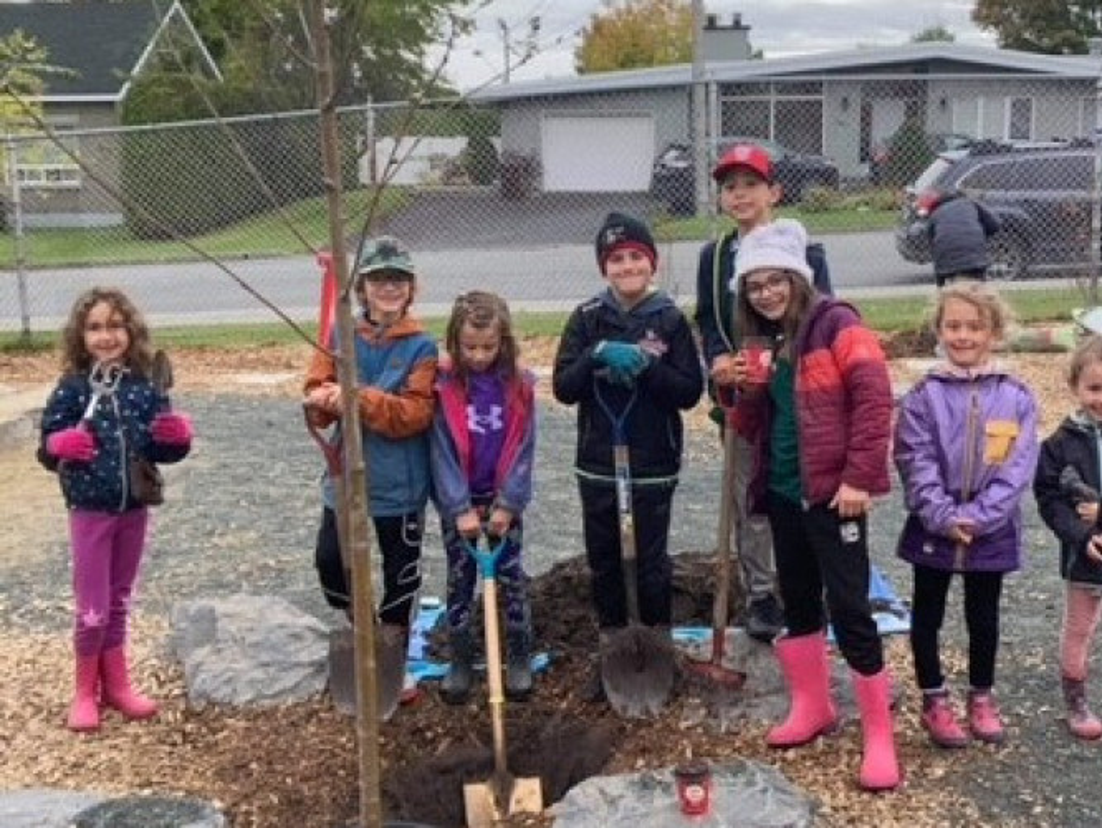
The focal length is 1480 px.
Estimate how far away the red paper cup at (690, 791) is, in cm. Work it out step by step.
Edge pixels: (689, 760), (697, 816)
Real span ≈ 14.7 cm
Span in the image = sqrt((697 - 689)^2 + (816 - 760)^2) = 57 px
Depth = focal length * real span / span in the image = 1480 * 14.7 / 57 = 381.7 cm
